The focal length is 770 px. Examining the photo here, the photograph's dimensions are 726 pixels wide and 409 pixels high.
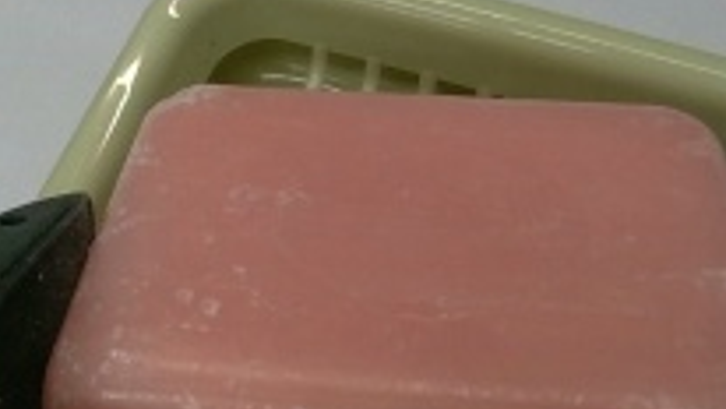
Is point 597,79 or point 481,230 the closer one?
point 481,230

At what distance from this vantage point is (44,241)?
8.0 cm

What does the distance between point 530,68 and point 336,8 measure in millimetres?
33

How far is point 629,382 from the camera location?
6.8 cm

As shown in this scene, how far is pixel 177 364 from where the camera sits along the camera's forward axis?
6.9 centimetres

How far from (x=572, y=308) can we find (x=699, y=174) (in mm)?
24

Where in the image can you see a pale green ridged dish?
(519,29)

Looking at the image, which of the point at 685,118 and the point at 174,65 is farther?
the point at 174,65

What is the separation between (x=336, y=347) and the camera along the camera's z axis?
7.0cm

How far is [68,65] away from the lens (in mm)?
163

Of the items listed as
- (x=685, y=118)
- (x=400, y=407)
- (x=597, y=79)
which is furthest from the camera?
(x=597, y=79)

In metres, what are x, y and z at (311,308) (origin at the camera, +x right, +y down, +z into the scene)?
(-0.005, 0.010, 0.072)

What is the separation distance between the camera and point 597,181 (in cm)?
8.3

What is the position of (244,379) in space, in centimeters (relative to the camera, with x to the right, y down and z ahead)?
(-1.0, 1.5, 6.8)

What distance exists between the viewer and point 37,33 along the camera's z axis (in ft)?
0.547

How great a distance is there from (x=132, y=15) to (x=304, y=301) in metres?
0.115

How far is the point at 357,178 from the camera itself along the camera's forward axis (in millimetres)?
83

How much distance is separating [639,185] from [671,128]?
0.034 feet
